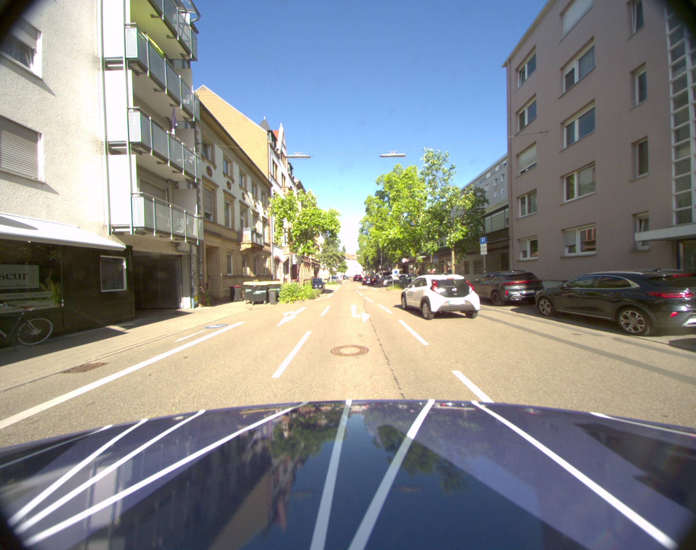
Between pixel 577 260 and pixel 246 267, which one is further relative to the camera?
pixel 246 267

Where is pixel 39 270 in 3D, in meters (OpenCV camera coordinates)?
(-9.49, -0.22, 7.48)

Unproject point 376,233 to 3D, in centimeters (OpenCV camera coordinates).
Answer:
(405, -657, 3637)

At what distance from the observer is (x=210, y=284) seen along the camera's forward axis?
15107 millimetres

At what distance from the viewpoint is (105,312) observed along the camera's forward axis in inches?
319

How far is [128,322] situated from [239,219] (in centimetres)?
1086

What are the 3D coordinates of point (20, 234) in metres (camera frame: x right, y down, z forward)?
(-7.28, -0.95, 5.41)

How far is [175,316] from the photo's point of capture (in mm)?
10845

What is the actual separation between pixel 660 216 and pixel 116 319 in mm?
19471

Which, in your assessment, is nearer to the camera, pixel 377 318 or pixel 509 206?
pixel 377 318

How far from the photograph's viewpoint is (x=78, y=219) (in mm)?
7417

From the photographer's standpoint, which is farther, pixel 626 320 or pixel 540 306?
pixel 540 306

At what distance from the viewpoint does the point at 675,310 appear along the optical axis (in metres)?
5.06

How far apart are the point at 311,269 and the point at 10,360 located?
4411 centimetres

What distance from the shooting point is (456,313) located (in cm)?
722

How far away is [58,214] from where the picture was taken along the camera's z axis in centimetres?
691

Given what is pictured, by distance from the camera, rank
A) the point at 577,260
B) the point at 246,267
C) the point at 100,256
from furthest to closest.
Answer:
1. the point at 246,267
2. the point at 577,260
3. the point at 100,256

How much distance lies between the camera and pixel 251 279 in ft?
65.3

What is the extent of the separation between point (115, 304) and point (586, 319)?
14.9m

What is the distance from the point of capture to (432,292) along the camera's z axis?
7737mm

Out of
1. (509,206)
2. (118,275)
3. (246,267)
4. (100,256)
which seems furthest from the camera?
(246,267)

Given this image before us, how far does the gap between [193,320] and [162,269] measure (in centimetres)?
417

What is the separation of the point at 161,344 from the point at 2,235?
12.3 ft
